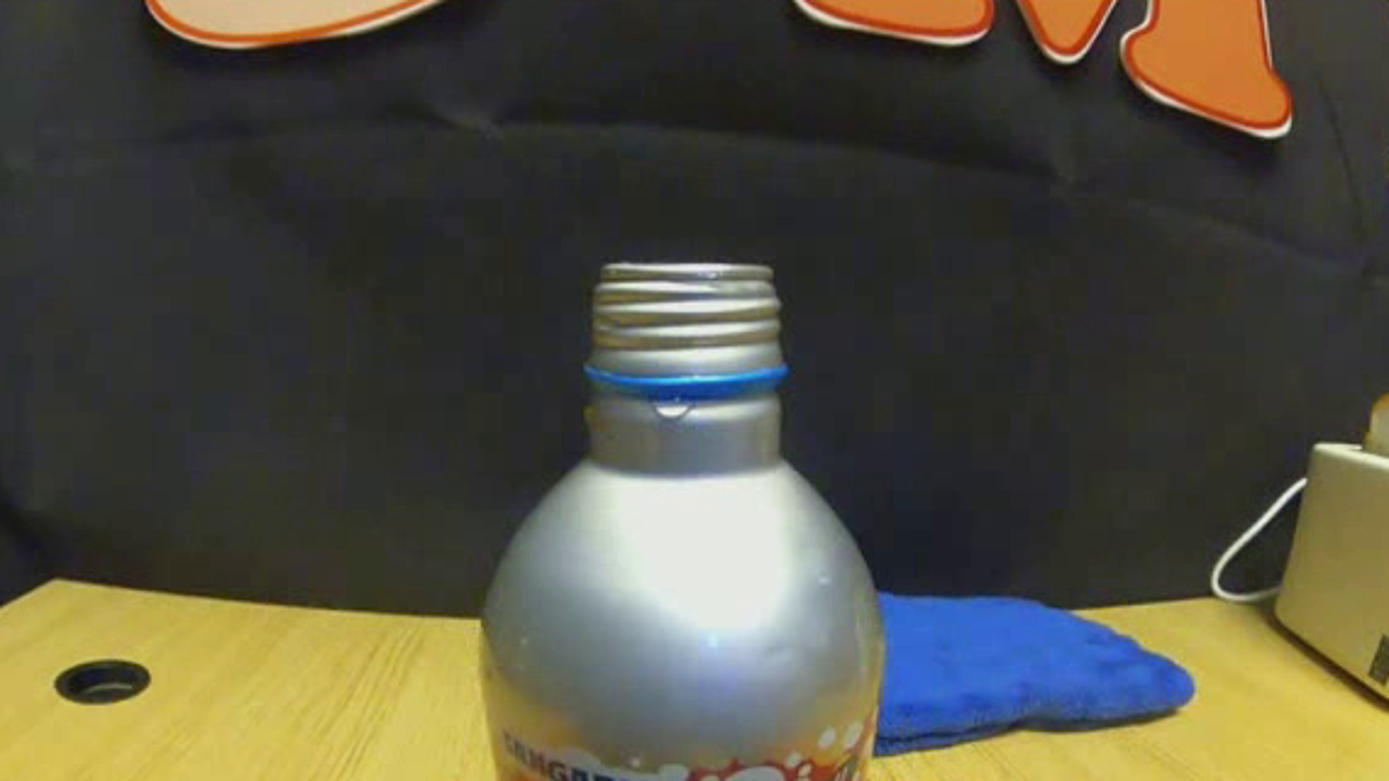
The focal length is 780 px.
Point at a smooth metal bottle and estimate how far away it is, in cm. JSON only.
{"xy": [682, 718], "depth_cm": 8.8}
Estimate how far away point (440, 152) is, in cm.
33.7
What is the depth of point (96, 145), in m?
0.304
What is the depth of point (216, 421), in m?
0.381
